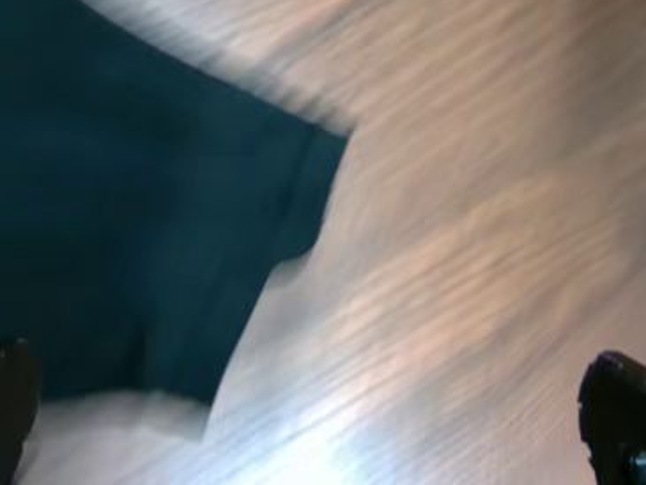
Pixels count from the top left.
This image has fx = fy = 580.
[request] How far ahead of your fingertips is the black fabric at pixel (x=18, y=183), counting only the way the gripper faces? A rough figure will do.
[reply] ~11 cm
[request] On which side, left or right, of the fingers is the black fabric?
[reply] left
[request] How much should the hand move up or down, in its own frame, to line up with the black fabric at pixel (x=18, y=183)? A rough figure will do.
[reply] down: 2 cm
